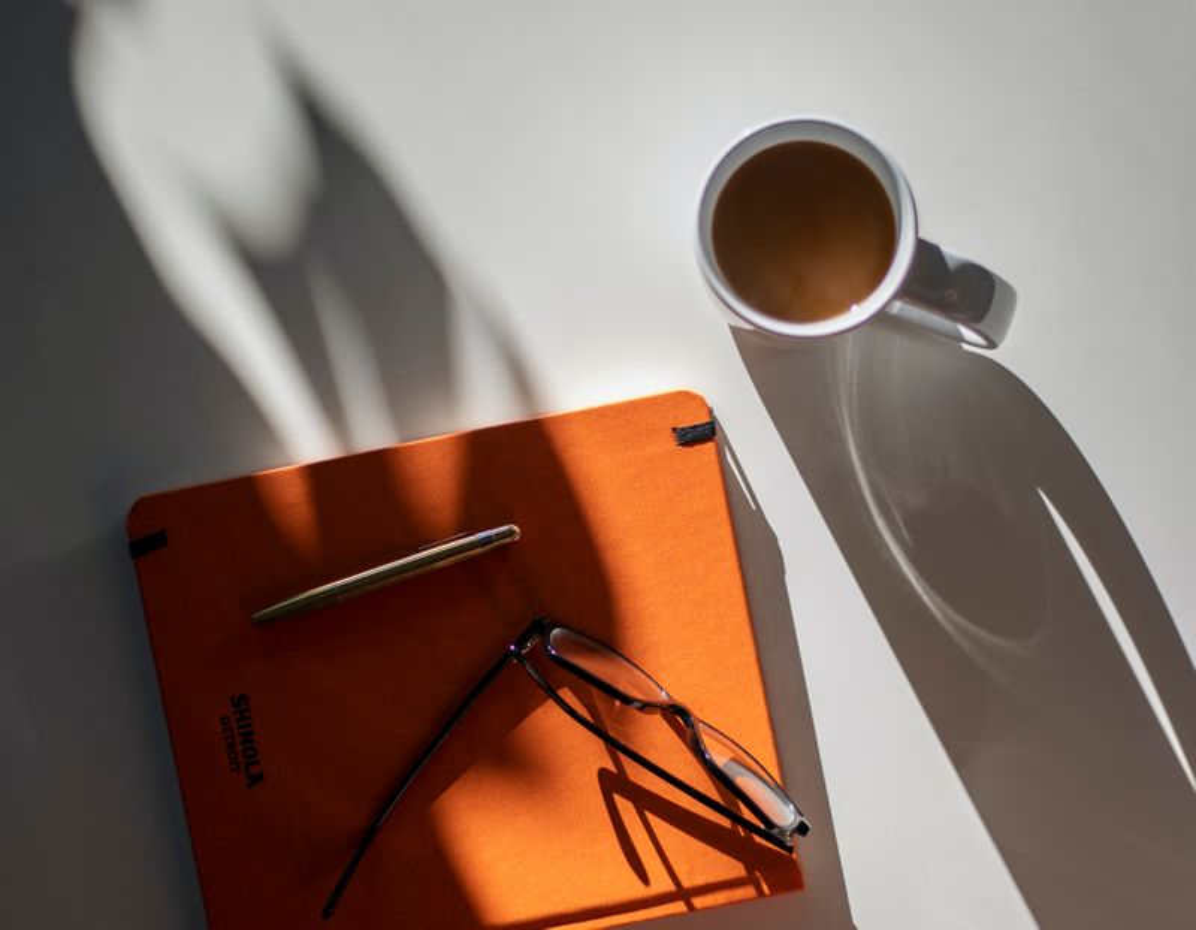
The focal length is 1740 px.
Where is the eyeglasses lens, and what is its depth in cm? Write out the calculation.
Position in the image: (606, 666)
Edge pixels: (550, 633), (667, 701)
Span in the image = sqrt((667 - 550)**2 + (701 - 633)**2) = 135 px
Real span ~ 5.2 cm
Distance from the camera = focal length * real span / span in the image = 1740 * 5.2 / 135 = 67.0 cm
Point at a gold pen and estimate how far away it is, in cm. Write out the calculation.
Position in the image: (390, 571)
Edge pixels: (253, 619), (516, 530)
Span in the image = sqrt((516 - 253)**2 + (619 - 530)**2) = 278 px
Real span ~ 10.7 cm
Distance from the camera = focal length * real span / span in the image = 1740 * 10.7 / 278 = 67.0 cm
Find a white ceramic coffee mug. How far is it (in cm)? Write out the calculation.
Position in the image: (908, 272)
Edge pixels: (710, 174), (1009, 323)
Span in the image = sqrt((1009 - 710)**2 + (323 - 174)**2) = 334 px
Real span ~ 12.3 cm
Distance from the camera = focal length * real span / span in the image = 1740 * 12.3 / 334 = 64.1 cm
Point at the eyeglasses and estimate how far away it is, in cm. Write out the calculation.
Position in the image: (627, 694)
Edge pixels: (447, 721), (779, 784)
Span in the image = sqrt((779 - 447)**2 + (784 - 721)**2) = 338 px
Real span ~ 12.9 cm
Distance from the camera = focal length * real span / span in the image = 1740 * 12.9 / 338 = 66.4 cm
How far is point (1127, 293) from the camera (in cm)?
69.7
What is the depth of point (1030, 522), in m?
0.694
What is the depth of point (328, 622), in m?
0.676
